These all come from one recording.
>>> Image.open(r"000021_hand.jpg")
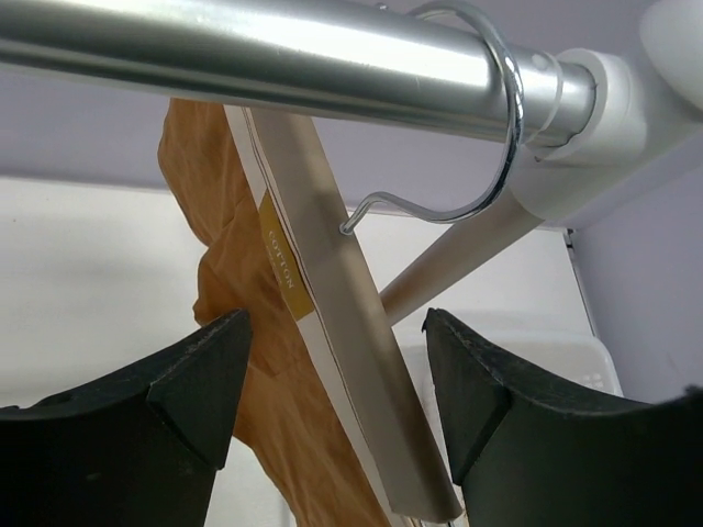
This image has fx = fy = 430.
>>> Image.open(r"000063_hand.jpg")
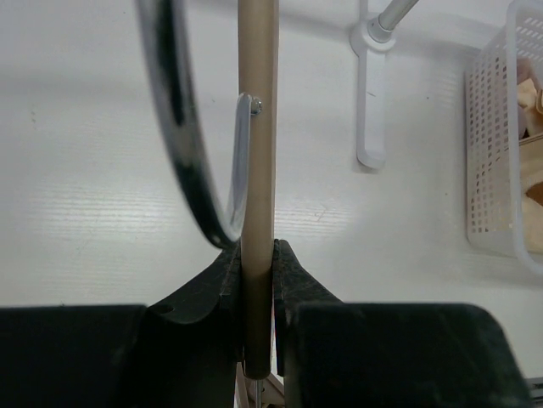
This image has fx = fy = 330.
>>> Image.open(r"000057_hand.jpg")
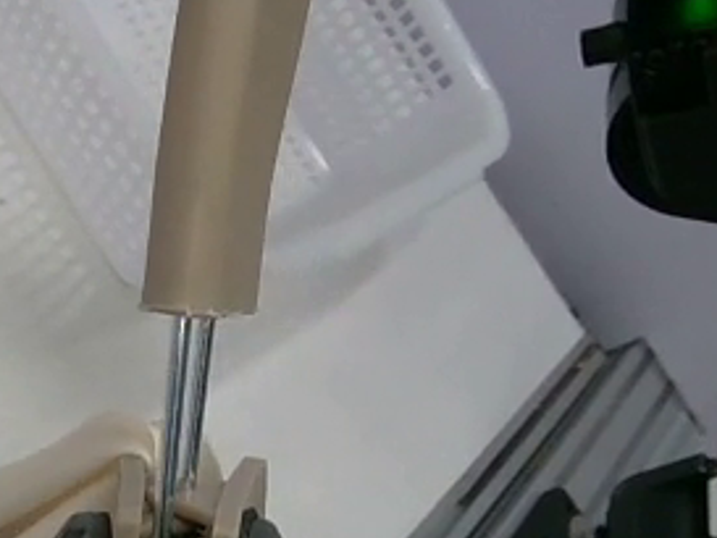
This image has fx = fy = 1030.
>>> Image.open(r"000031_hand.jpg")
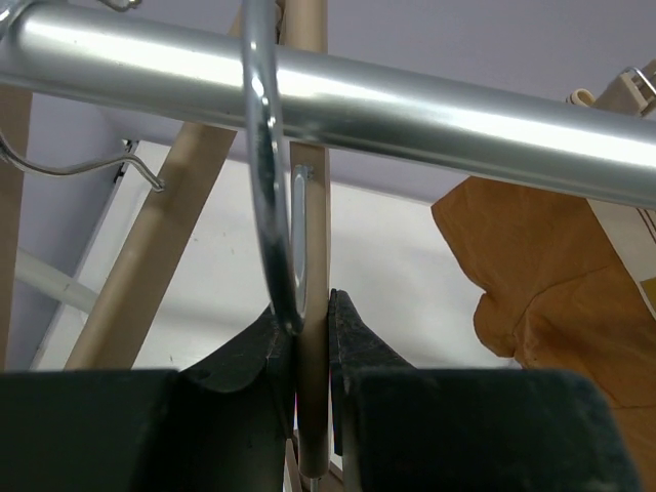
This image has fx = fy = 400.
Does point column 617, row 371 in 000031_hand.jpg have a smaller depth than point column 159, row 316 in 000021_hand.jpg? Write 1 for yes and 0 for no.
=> 1
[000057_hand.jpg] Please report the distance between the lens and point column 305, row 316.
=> 58 cm
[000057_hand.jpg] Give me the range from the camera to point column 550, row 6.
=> 77 cm
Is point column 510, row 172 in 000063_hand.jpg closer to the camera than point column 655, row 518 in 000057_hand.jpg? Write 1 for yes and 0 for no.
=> 1
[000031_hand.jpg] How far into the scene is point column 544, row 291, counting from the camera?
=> 30 cm
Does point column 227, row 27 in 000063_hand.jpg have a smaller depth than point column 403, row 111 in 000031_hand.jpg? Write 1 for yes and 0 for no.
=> 0
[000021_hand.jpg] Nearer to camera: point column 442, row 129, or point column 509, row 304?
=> point column 442, row 129
